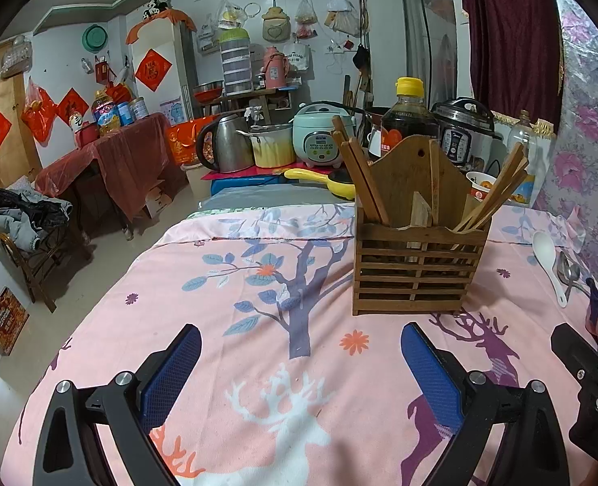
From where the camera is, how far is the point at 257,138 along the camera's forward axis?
2.658 feet

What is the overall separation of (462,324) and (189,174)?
1937mm

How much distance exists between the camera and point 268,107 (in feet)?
5.86

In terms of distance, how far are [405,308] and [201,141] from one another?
2.822 ft

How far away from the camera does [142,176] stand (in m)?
1.46

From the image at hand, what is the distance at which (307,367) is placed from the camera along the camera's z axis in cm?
22.3

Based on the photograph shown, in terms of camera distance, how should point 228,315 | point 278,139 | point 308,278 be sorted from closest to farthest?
point 228,315, point 308,278, point 278,139

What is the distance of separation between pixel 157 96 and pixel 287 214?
2174 mm

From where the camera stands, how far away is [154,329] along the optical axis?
0.884ft

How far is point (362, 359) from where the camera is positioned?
0.23 meters

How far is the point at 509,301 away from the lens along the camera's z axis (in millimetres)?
238

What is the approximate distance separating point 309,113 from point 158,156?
4.652 ft

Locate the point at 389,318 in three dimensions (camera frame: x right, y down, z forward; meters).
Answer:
(0.106, 0.087, 0.270)

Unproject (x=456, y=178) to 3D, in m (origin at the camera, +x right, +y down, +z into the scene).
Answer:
(0.180, -0.077, 0.239)

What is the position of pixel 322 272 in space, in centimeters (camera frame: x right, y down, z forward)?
(3.3, 4.1, 34.1)

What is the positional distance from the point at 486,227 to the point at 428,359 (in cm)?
19.8

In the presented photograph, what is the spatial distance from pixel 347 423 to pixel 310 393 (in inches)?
1.77

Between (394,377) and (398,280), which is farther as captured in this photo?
(398,280)

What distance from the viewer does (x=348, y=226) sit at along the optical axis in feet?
1.51

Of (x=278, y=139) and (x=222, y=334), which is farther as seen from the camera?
(x=278, y=139)

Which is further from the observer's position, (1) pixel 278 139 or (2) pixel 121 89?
(2) pixel 121 89

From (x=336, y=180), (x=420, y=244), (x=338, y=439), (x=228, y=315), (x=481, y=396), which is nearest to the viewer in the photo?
(x=481, y=396)

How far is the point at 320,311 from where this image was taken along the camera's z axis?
0.29 m
